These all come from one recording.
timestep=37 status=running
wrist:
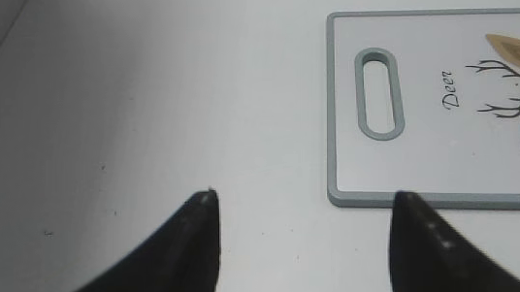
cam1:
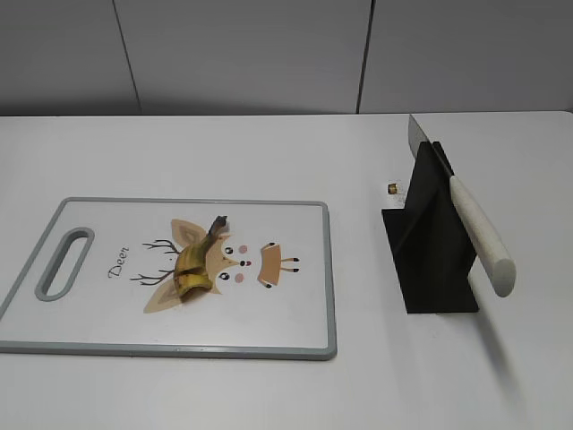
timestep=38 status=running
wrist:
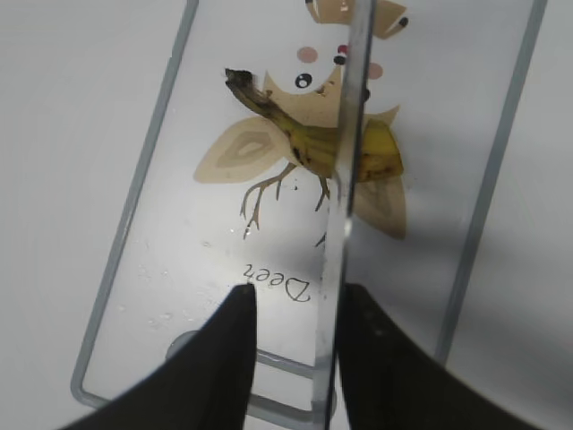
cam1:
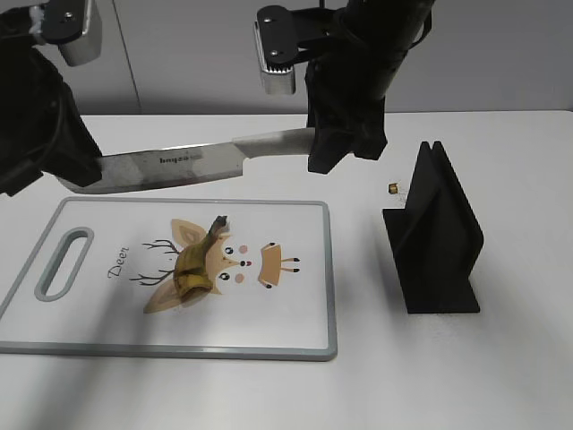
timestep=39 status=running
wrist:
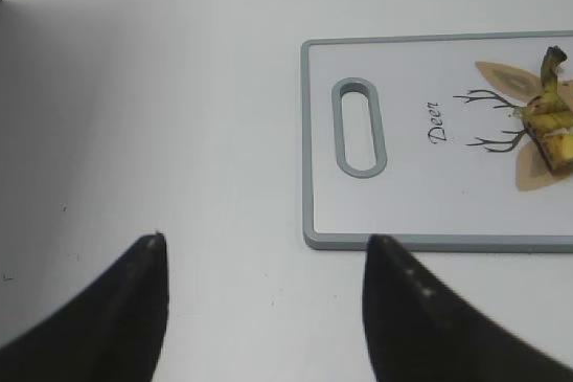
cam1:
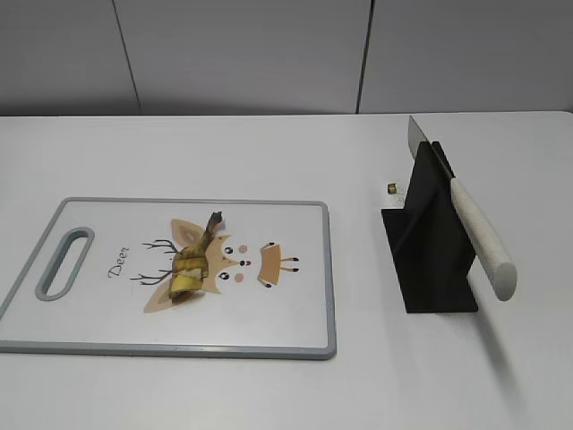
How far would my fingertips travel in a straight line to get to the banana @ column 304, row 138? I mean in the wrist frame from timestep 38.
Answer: Estimated at 15.0 centimeters.
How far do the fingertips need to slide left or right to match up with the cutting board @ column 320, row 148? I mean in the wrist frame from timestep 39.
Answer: About 5.0 centimeters right.
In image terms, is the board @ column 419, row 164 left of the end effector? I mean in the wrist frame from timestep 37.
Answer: nope
